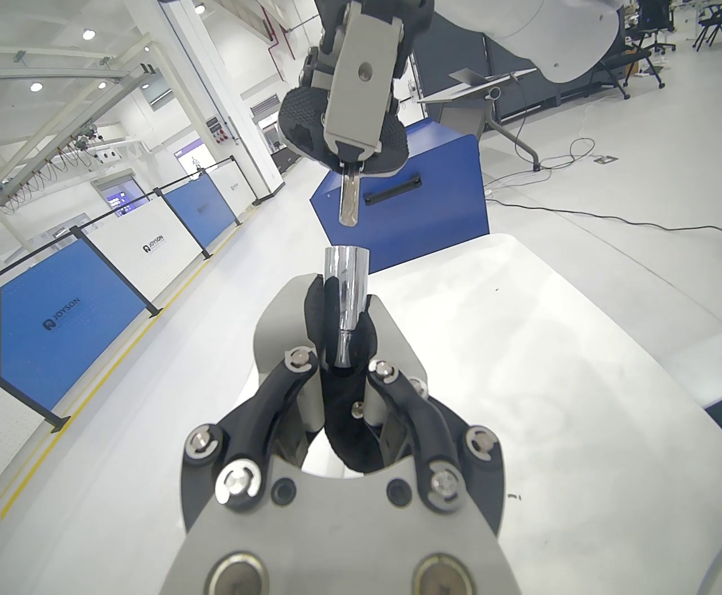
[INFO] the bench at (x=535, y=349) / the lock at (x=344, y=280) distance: 1.2 feet
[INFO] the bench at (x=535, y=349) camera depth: 1.2 feet
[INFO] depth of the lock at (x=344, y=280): 0.4 feet
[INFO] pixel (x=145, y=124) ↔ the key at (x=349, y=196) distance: 24.9 feet
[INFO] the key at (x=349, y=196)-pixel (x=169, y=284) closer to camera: The key at (x=349, y=196)
